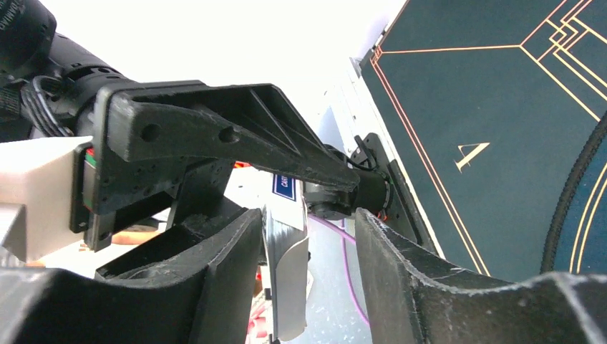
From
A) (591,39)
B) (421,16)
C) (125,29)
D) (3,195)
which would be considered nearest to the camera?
(3,195)

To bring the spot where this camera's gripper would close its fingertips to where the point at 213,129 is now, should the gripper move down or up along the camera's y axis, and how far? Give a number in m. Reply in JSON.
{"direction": "up", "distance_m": 0.046}

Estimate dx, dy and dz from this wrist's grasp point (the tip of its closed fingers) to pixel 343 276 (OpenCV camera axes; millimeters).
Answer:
(59, 143, 378)

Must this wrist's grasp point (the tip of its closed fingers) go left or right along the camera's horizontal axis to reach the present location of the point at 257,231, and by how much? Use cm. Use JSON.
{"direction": "left", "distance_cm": 2.3}

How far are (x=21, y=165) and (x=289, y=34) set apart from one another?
505 millimetres

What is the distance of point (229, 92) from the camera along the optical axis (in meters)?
0.158

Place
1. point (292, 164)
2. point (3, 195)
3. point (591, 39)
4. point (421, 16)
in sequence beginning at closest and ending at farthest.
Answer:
point (3, 195), point (292, 164), point (591, 39), point (421, 16)

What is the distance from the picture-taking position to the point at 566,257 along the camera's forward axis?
249 mm

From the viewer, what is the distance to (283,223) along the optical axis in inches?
6.59

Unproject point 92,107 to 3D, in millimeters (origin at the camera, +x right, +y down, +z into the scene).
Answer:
(-114, -36, 162)

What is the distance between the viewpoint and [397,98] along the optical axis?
46.4 centimetres

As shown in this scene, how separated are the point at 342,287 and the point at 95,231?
0.446 metres

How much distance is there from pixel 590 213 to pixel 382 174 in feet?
0.791

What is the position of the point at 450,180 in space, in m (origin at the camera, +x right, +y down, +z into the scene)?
(0.165, 0.005, 0.362)

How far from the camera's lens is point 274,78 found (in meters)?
0.616

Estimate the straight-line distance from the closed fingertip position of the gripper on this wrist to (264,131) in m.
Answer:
0.059

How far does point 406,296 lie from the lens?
68mm

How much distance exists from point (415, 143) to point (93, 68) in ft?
1.189

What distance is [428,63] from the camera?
0.416 m

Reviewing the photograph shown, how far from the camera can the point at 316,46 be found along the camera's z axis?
576 mm

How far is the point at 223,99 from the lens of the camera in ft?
0.511

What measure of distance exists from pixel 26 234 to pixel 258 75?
1.746ft

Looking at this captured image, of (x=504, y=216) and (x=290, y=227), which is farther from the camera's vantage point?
(x=504, y=216)

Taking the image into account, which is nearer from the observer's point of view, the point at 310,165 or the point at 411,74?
the point at 310,165

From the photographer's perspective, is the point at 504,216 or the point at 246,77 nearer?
the point at 504,216

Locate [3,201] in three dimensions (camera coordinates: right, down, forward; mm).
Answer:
(-110, 9, 111)

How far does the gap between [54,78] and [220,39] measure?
1.354 ft
